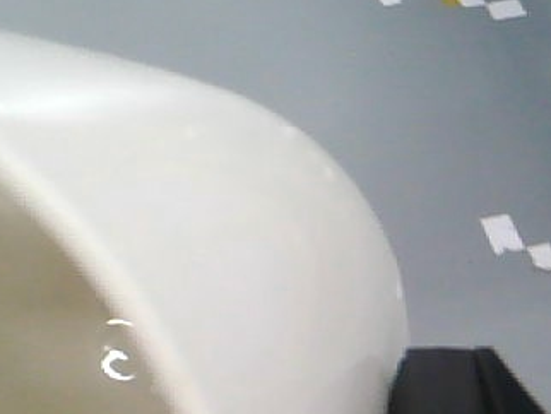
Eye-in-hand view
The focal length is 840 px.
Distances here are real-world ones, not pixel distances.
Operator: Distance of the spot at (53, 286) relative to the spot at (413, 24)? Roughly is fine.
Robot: 5 feet.
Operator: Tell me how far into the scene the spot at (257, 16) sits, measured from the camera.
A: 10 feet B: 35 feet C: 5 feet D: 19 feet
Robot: C
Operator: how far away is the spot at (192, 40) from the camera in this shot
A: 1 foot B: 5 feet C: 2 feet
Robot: B
